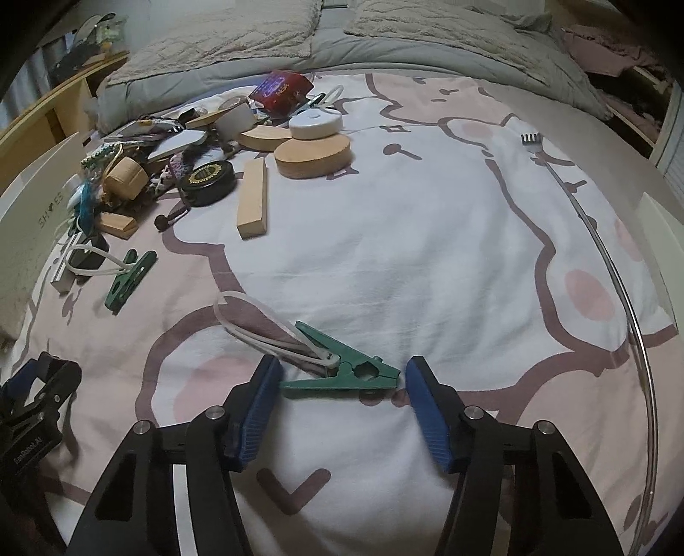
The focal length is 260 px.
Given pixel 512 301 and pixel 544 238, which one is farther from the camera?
pixel 544 238

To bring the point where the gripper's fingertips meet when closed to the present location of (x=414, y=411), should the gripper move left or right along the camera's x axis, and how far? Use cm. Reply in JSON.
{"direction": "right", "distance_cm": 2.8}

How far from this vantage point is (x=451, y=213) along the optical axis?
0.527 ft

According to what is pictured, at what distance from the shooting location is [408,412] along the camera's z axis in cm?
10.1

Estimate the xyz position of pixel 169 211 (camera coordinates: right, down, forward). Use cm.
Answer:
(-15.3, -7.2, 18.7)

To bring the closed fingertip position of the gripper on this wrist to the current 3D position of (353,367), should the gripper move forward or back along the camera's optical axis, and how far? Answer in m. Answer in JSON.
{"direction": "back", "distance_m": 0.021}

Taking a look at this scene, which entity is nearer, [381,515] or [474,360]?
[381,515]

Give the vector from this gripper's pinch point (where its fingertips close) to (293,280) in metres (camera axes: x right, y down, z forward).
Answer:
(-0.028, -0.044, 0.008)

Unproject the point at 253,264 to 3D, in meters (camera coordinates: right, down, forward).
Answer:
(-0.052, -0.017, 0.145)

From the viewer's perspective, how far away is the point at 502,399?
3.85 inches

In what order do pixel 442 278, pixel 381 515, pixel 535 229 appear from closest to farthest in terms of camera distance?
pixel 381 515 < pixel 442 278 < pixel 535 229

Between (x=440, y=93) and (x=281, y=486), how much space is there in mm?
512

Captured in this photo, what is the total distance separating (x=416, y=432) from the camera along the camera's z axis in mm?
96

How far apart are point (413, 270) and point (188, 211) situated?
179 millimetres

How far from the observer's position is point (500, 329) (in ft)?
0.38

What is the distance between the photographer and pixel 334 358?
0.363ft

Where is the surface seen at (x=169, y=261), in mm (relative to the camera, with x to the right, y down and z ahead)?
(-119, -22, 150)

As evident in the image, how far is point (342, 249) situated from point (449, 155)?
0.500ft

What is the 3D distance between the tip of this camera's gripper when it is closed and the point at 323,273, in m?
0.05

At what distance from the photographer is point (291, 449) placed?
0.09 metres

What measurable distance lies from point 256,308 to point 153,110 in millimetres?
846

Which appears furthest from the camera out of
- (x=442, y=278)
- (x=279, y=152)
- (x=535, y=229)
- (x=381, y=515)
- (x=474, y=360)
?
(x=279, y=152)

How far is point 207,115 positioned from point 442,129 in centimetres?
26.7

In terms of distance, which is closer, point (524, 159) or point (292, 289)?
point (292, 289)

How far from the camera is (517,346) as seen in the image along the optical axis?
11.1 centimetres

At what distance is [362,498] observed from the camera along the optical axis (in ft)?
0.26

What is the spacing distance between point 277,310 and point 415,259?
0.08m
